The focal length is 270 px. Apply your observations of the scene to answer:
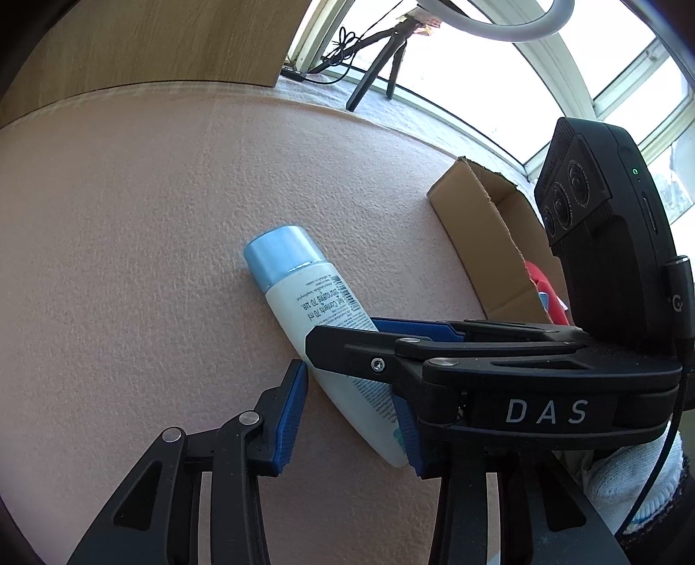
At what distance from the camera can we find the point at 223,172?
0.560ft

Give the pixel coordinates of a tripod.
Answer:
[392, 48]

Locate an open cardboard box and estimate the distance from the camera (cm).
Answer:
[478, 226], 23.0 cm

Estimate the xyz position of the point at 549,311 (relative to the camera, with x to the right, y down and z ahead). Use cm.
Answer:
(19.6, 1.5, 20.8)

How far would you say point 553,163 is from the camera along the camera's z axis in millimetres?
87

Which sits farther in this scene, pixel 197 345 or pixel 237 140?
pixel 237 140

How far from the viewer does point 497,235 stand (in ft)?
0.697

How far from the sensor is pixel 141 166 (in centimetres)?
14.0

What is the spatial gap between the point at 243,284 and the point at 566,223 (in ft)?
0.565

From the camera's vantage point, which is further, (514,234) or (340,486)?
(514,234)

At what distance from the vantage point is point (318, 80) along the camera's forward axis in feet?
1.078

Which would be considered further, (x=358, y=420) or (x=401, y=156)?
(x=401, y=156)

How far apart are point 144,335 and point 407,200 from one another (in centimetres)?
25.4

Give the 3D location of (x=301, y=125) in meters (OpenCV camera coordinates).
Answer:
(-0.051, -0.183, 0.243)

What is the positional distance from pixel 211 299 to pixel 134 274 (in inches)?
2.00

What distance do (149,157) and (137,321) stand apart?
13.6 centimetres

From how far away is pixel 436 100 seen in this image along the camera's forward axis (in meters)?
0.507

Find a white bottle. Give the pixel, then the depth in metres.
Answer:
[317,304], 0.124 metres

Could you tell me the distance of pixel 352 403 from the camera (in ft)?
0.381

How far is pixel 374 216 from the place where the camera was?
0.222m
